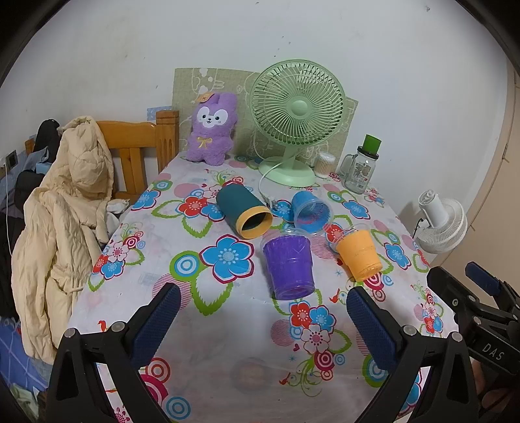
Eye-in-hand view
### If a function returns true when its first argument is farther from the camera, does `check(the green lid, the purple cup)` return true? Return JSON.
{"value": "yes"}

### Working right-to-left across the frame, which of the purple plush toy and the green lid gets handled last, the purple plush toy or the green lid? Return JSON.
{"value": "the purple plush toy"}

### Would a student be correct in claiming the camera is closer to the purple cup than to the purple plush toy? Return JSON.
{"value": "yes"}

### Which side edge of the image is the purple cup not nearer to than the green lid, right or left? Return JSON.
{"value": "right"}

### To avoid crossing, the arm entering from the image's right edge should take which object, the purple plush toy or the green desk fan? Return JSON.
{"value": "the green desk fan"}

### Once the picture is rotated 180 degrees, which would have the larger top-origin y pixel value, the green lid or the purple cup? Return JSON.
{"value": "the green lid"}

